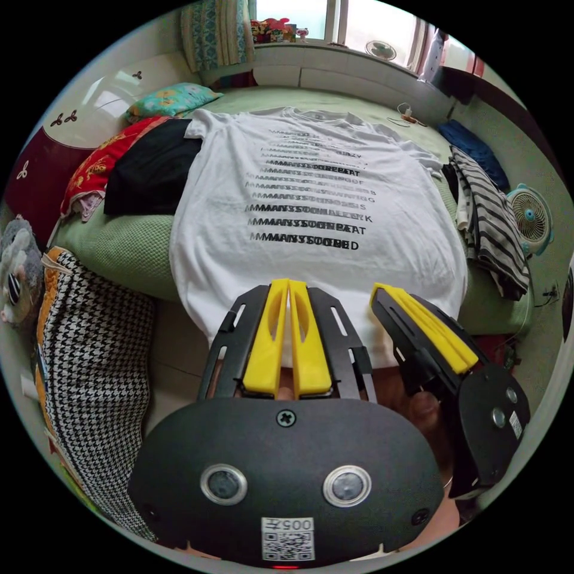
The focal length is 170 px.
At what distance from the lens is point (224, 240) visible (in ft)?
0.73

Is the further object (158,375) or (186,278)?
(158,375)

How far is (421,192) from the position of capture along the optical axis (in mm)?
247

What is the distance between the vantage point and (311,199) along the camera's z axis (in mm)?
240

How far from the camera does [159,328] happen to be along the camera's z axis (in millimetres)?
597

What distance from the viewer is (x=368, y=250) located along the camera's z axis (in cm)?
21.6

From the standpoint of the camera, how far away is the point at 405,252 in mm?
214

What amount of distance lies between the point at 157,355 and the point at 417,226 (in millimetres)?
962

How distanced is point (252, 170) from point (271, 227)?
0.482 ft

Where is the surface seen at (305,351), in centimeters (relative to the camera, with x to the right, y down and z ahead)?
(0.7, 2.8, 7.6)

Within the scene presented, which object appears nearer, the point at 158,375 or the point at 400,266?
the point at 400,266

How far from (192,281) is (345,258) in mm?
217

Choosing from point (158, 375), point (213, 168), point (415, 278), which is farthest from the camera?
point (158, 375)

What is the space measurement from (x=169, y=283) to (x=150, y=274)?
0.149 feet

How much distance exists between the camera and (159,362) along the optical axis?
56.3 centimetres

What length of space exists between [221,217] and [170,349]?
0.64 metres

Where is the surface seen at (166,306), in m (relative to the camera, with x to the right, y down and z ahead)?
(-0.547, 0.066, 0.620)

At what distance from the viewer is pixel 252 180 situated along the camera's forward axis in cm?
25.2

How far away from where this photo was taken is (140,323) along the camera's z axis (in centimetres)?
49.6

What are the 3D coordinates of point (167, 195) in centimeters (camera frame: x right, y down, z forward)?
(-23.6, -18.4, 23.7)

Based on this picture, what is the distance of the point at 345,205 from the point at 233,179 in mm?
204

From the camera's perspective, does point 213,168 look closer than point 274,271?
No

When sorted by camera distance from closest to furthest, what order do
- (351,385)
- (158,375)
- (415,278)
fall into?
(351,385), (415,278), (158,375)
